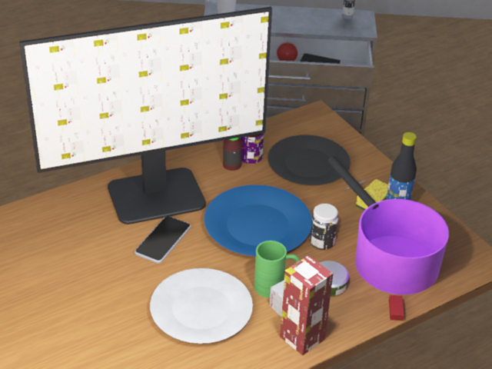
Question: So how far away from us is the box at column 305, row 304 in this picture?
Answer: 1.88 m

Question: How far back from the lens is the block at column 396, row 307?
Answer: 2.06 m

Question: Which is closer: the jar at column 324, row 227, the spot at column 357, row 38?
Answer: The jar at column 324, row 227

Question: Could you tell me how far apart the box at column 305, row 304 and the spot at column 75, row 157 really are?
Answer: 0.67 m

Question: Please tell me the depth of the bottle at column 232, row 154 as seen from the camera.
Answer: 2.41 m

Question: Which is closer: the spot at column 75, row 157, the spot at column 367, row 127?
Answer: The spot at column 75, row 157

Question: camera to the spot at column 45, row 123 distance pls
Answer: 2.11 m

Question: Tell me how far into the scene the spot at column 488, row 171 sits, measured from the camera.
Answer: 3.83 m

